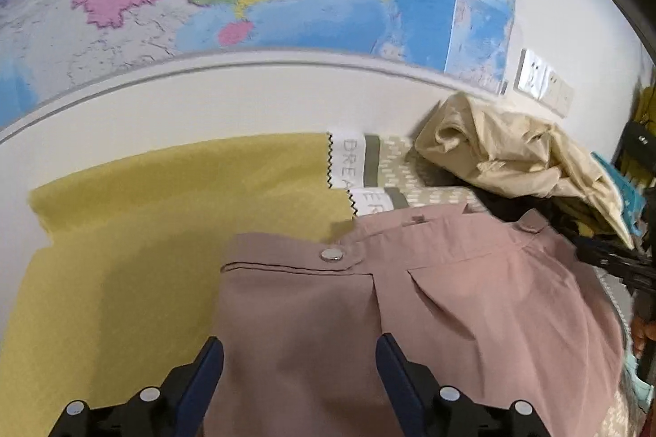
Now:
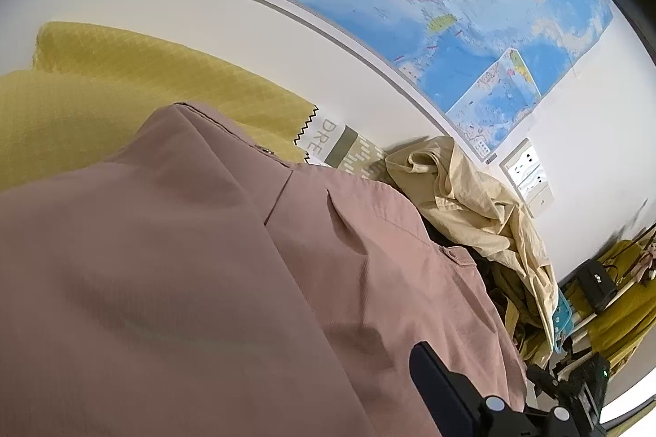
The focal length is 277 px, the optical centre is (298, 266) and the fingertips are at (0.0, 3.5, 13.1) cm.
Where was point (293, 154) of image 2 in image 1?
[338, 201]
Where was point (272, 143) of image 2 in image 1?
[315, 201]
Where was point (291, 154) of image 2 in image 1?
[337, 202]
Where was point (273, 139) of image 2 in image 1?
[312, 196]
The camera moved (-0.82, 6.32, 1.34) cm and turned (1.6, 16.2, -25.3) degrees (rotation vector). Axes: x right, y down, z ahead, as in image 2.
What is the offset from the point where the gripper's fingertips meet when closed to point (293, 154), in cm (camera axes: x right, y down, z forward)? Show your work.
Match in image 1: (338, 201)
Lens distortion: too large to triangulate
Depth ≈ 27.7 cm
Right of the camera ≈ -0.5 cm
Down from the camera ≈ -11.9 cm
Offset = (right, down, depth) - fingertips = (-0.5, -11.9, 27.7) - (0.0, 3.5, 13.1) = (-0.5, -15.4, 14.6) cm
Between the fingers? no
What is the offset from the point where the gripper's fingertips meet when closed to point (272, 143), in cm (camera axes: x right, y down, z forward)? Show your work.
Match in image 1: (315, 201)
Lens distortion: too large to triangulate
Depth ≈ 28.0 cm
Right of the camera ≈ -2.9 cm
Down from the camera ≈ -13.5 cm
Offset = (right, down, depth) - fingertips = (-2.9, -13.5, 28.0) - (0.0, 3.5, 13.1) = (-2.9, -17.0, 14.9) cm
Between the fingers? no
